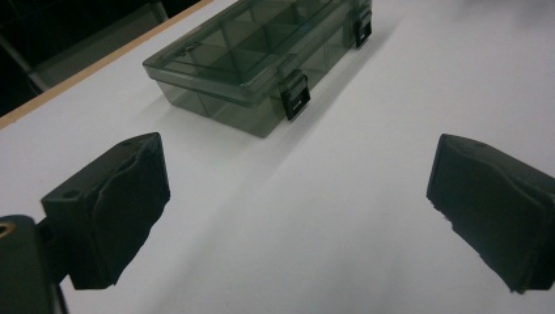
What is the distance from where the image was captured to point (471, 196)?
75mm

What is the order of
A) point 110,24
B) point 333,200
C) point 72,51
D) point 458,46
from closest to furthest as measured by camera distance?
point 333,200, point 458,46, point 72,51, point 110,24

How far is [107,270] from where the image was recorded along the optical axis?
2.60 inches

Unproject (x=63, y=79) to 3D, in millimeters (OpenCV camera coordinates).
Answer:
(-1091, -399, 1435)

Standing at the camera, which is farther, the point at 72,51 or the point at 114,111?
the point at 72,51

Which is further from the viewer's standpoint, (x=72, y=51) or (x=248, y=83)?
(x=72, y=51)

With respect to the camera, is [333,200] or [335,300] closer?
[335,300]

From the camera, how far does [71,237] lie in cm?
6.2

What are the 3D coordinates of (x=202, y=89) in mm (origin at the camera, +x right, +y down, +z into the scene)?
(-58, -52, 217)

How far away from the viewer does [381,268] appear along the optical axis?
0.137m

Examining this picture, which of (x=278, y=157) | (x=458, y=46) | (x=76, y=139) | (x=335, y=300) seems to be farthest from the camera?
(x=76, y=139)

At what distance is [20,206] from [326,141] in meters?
0.248

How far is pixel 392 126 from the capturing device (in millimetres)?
201

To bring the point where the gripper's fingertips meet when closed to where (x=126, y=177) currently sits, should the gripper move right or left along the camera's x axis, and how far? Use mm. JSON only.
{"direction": "left", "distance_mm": 49}

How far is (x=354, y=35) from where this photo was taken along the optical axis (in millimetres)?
277

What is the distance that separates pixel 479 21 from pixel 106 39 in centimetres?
179.3

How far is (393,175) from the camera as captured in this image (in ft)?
0.566

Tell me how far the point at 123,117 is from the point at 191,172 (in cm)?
13.2

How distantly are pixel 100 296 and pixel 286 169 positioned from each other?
13.1cm

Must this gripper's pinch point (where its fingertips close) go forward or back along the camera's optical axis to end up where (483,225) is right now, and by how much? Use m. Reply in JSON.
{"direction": "back", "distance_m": 0.040}

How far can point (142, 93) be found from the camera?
31.6 centimetres

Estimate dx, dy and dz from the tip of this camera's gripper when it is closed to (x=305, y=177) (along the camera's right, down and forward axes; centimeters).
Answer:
(0.8, 1.1, 7.4)

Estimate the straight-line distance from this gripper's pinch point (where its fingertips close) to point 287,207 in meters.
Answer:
0.068

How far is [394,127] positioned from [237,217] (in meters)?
0.124

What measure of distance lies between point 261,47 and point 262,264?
20.2cm

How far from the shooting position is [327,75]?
26.2 cm

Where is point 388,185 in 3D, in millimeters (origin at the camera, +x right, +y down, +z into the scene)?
(66, 17, 168)
